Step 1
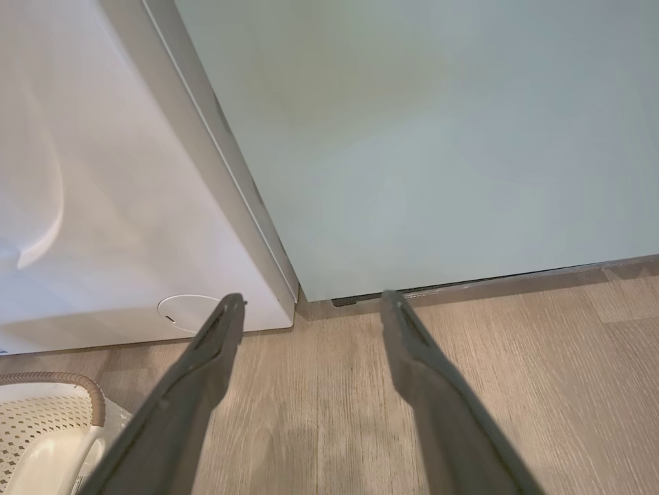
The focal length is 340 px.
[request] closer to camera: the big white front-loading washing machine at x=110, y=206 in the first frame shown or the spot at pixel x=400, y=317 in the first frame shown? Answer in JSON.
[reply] {"answer": "spot at pixel x=400, y=317 in the first frame shown"}
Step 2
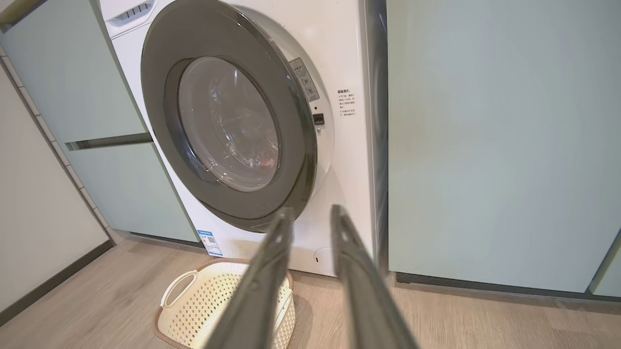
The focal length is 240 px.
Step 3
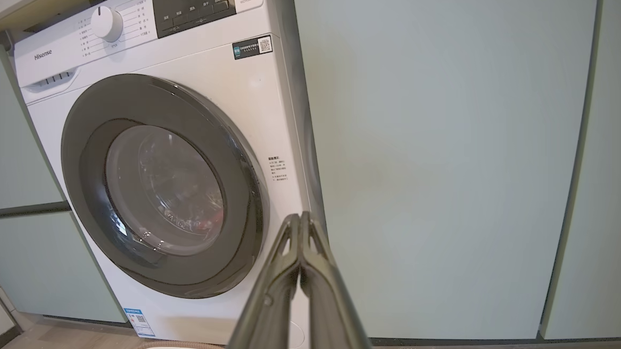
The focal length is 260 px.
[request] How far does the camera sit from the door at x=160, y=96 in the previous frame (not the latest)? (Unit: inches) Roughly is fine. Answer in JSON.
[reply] {"answer_in": 22}
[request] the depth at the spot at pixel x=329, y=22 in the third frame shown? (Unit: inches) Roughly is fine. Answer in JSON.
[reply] {"answer_in": 16}
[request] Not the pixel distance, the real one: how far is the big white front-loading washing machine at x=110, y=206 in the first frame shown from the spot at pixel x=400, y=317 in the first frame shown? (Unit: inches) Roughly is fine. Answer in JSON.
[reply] {"answer_in": 11}
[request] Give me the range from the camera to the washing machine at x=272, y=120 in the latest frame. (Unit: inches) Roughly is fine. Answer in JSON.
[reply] {"answer_in": 18}
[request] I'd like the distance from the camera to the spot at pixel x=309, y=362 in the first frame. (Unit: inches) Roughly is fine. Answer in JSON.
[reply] {"answer_in": 18}
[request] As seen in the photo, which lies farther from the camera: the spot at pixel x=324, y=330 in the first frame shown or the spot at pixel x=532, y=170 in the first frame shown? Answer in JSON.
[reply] {"answer": "spot at pixel x=324, y=330 in the first frame shown"}
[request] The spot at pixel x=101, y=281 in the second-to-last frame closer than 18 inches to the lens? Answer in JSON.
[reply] {"answer": false}
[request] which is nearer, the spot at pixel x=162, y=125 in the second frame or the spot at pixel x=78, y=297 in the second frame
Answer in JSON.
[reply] {"answer": "spot at pixel x=162, y=125 in the second frame"}
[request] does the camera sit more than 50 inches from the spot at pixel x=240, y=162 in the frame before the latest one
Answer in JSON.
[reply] {"answer": false}
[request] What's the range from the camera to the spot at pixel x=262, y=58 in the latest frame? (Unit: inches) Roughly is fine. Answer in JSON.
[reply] {"answer_in": 17}
